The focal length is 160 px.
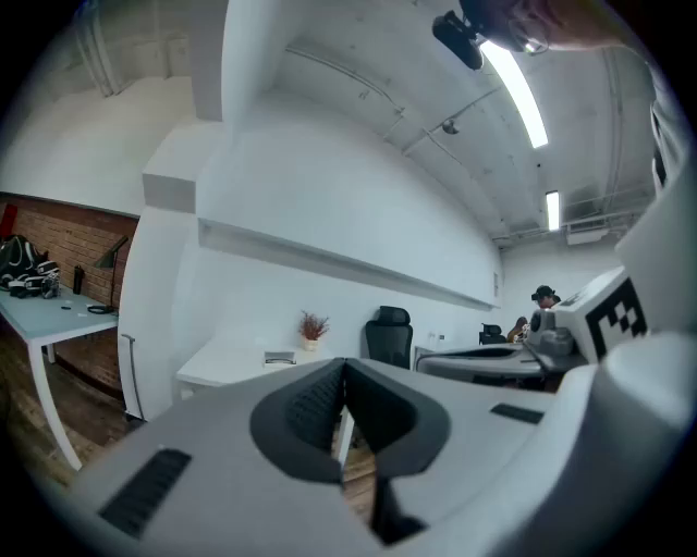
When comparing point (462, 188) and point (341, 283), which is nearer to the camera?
point (341, 283)

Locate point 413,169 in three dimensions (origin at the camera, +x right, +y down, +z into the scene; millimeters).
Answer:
(851, -1431, 1828)

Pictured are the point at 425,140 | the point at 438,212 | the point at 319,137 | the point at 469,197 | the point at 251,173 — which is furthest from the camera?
the point at 469,197

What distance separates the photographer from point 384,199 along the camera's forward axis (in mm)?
1492

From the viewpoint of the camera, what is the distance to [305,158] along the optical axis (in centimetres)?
112.2

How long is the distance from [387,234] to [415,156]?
1.40 meters

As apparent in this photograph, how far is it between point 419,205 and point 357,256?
45.89 inches

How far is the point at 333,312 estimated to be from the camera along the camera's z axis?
1309 millimetres

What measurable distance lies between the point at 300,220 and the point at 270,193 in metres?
0.28

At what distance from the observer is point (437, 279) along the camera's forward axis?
1.78 metres

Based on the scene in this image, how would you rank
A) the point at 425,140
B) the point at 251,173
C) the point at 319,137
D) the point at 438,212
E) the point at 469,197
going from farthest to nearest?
the point at 469,197, the point at 438,212, the point at 425,140, the point at 319,137, the point at 251,173

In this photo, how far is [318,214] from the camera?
114.5 centimetres

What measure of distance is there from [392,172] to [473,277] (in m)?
2.12

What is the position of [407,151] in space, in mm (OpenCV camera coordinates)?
(764, -1626, 1724)

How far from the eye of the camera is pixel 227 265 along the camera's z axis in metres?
0.97

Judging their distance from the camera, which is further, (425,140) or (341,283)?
(425,140)

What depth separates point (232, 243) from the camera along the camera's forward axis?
991mm

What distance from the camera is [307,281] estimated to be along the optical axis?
123.1 centimetres

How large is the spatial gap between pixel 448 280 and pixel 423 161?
1.65m

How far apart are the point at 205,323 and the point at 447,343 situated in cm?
272.4

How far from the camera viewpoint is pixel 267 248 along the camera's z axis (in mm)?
1106

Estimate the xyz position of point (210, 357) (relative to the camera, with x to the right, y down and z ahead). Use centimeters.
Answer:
(-63.4, 36.6, 58.6)

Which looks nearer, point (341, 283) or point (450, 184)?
point (341, 283)
